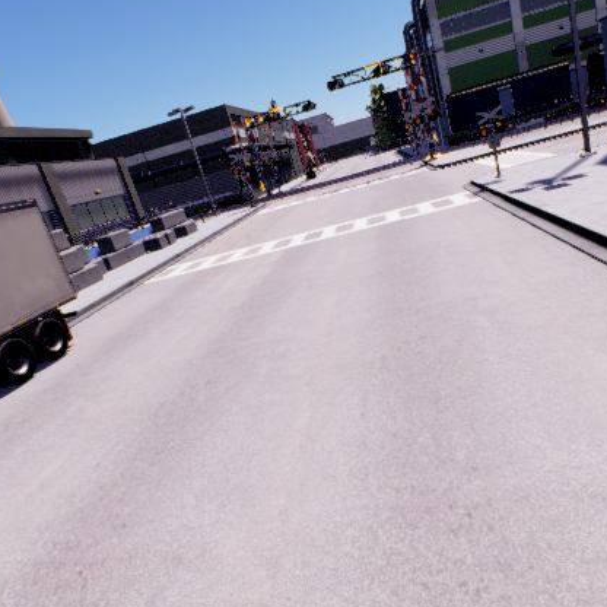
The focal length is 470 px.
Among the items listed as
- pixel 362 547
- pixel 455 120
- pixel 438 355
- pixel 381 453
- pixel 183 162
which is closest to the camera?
pixel 362 547

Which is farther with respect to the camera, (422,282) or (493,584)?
(422,282)

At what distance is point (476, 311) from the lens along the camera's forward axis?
7.81 meters

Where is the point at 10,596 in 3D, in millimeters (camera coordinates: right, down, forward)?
(-2789, 2802, 4808)

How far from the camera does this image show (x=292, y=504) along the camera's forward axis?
4770 mm

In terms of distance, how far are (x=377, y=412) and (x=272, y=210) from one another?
33.4 m

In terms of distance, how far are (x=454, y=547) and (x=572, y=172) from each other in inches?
638

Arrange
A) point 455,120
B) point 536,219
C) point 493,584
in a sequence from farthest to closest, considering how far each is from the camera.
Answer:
1. point 455,120
2. point 536,219
3. point 493,584

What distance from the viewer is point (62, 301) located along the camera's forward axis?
13039mm

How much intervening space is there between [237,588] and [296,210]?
97.7 ft

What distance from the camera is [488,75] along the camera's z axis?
1852 inches

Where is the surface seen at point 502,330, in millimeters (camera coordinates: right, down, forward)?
(3028, 400, 6882)

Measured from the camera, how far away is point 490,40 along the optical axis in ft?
151

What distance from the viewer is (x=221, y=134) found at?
175 feet

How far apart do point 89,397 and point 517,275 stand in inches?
338

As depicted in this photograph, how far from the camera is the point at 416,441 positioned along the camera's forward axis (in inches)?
200

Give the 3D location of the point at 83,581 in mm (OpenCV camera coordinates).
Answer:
(-2057, 2621, 4679)

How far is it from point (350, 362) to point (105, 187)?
29.5m

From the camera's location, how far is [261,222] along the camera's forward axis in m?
31.4

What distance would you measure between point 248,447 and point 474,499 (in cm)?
291

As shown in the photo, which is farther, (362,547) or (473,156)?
(473,156)

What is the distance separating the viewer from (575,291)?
741 cm
